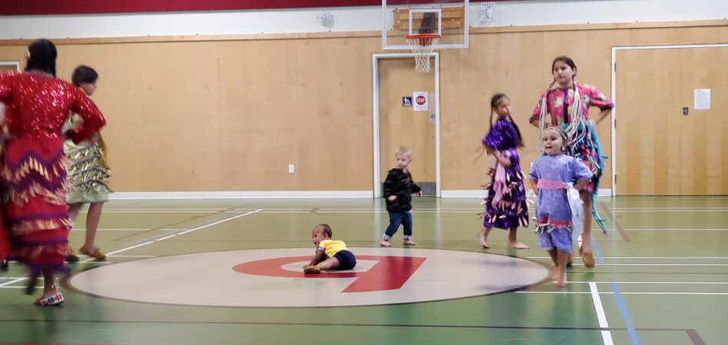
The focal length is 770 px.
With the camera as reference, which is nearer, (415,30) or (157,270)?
(157,270)

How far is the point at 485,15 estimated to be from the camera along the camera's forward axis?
45.6 feet

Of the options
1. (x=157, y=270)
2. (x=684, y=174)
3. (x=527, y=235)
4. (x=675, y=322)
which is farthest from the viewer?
(x=684, y=174)

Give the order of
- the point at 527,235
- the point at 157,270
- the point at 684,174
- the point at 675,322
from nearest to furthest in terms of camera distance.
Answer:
the point at 675,322 < the point at 157,270 < the point at 527,235 < the point at 684,174

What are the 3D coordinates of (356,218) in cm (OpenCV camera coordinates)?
(-10, 61, 1023)

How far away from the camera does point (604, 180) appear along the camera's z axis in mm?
14014

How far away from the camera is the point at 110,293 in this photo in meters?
5.08

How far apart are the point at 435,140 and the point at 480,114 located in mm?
952

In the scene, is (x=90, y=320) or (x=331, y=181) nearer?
(x=90, y=320)

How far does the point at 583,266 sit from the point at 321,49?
9250mm

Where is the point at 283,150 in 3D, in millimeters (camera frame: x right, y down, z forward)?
(-1525, -410, 14703)

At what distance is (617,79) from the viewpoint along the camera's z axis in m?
13.7

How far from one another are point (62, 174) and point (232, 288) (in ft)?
4.47

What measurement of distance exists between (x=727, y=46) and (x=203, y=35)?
942 centimetres

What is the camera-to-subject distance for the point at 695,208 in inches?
439

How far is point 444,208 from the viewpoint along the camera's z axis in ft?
38.3

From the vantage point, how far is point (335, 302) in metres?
4.65

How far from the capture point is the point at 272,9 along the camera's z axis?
47.4ft

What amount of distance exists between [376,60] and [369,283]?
374 inches

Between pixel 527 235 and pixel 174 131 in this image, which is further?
pixel 174 131

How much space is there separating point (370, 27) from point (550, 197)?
9459 millimetres

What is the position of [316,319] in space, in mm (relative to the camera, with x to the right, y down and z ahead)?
(-258, 808, 4239)

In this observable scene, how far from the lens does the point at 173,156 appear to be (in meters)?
15.0
